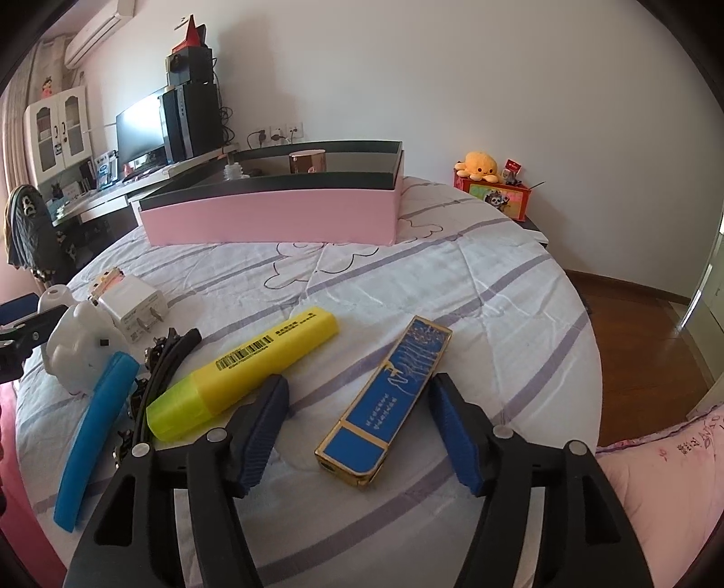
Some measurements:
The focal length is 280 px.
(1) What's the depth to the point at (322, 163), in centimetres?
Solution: The depth is 30.8cm.
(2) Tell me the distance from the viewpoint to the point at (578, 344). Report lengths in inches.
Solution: The point at (578, 344) sits about 4.9in away.
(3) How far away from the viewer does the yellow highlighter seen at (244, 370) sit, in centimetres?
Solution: 11.1cm from the camera.
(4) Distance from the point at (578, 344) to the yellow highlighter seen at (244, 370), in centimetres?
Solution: Roughly 17.7cm in a straight line.
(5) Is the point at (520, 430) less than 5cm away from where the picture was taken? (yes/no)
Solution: No
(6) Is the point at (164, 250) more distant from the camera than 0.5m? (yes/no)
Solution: No
